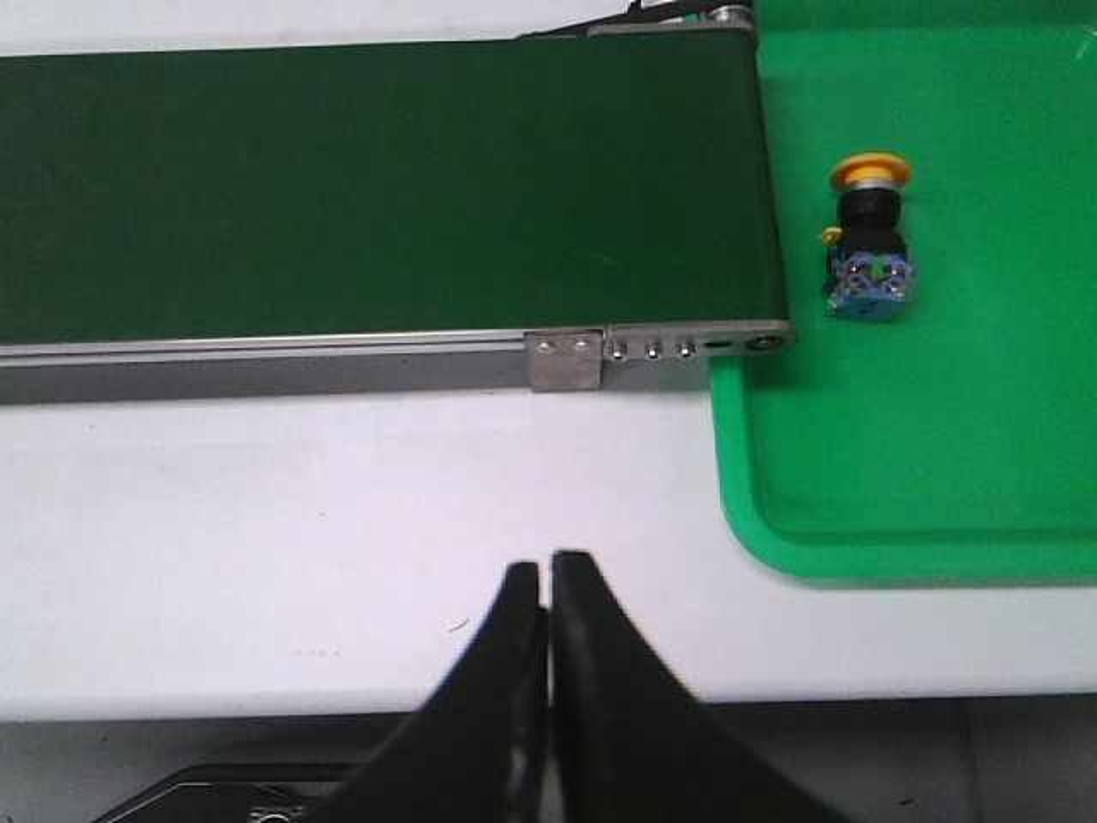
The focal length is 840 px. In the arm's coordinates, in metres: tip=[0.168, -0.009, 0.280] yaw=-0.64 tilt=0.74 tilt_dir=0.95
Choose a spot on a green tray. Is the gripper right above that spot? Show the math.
Green tray: pixel (919, 444)
Spot straight below the gripper: (574, 698)
Error right in the image ≈ 0.162 m
Error up in the image ≈ 0.107 m
Image right, in the arm's axes = (cos(yaw), sin(yaw)) = (cos(-0.64), sin(-0.64)) = (0.802, -0.597)
Image up, in the arm's axes = (-sin(yaw), cos(yaw)) = (0.597, 0.802)
Move = error right × image right + error up × image up = 0.162 × (0.802, -0.597) + 0.107 × (0.597, 0.802) = (0.194, -0.011) m
Goal = tip + move = (0.168, -0.009) + (0.194, -0.011) = (0.362, -0.020) m
Length of the move = √(0.194² + (-0.011)²) = 0.194 m
Lined up (within 0.02 m)? 0.194 ≥ 0.02, so no
